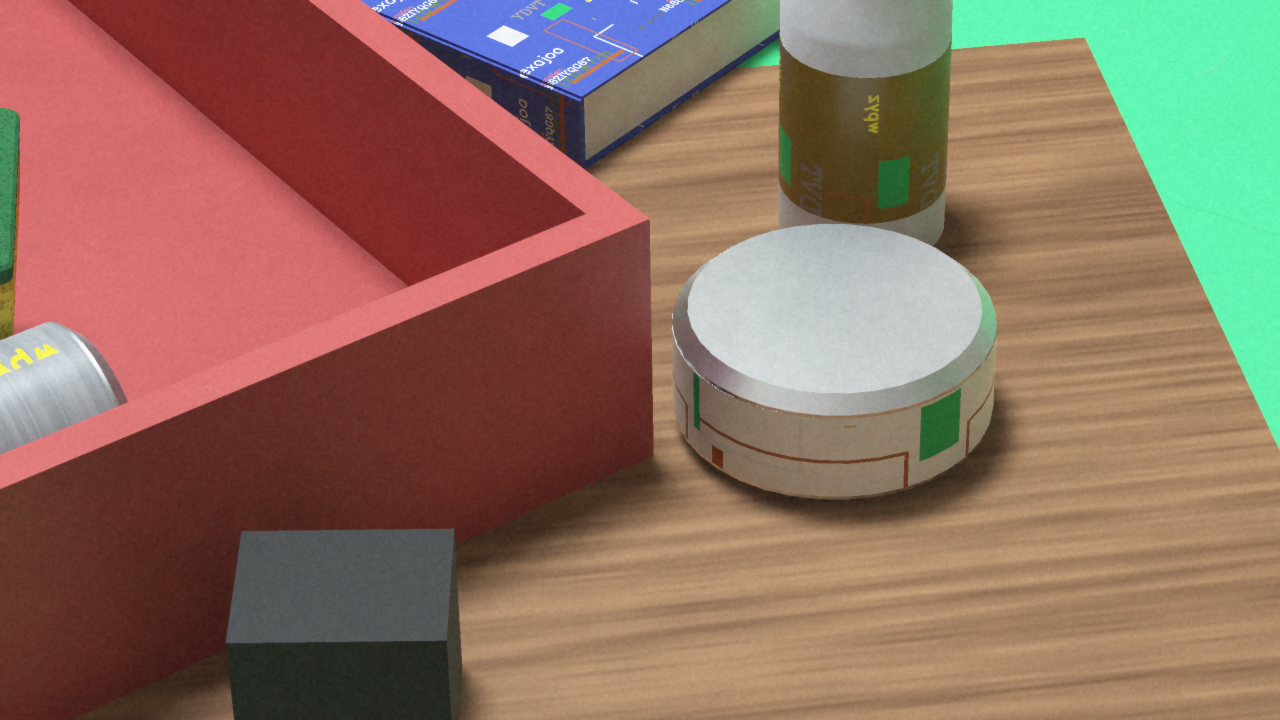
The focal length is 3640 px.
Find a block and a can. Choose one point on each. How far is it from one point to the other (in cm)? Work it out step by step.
Block: at (345, 626), depth ≈ 83.9 cm
Can: at (833, 362), depth ≈ 93.3 cm
Gap in the image plane ≈ 13.2 cm
Depth gap = 93.3 - 83.9 = 9.4 cm
Distance = √(gap in the image plane² + depth gap²) = √(13.2² + 9.4²) = 16.2 cm
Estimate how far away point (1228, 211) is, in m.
1.050
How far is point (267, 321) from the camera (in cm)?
100.7
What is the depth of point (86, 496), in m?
0.847
